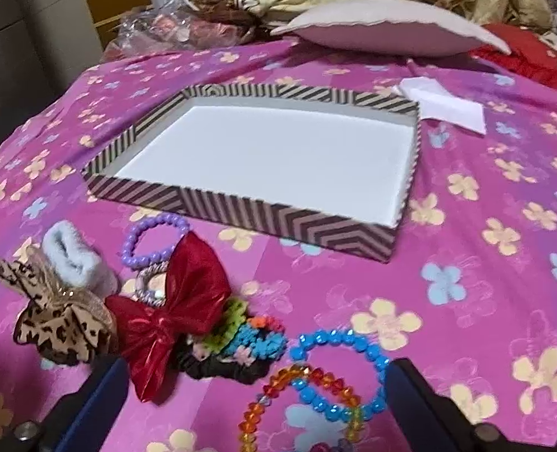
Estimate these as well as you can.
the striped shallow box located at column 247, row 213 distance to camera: 26.8 centimetres
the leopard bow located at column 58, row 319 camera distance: 16.6 centimetres
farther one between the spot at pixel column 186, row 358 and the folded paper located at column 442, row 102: the folded paper located at column 442, row 102
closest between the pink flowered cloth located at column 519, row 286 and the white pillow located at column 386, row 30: the pink flowered cloth
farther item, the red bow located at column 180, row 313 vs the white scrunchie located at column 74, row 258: the white scrunchie
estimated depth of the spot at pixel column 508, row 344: 18.2 centimetres
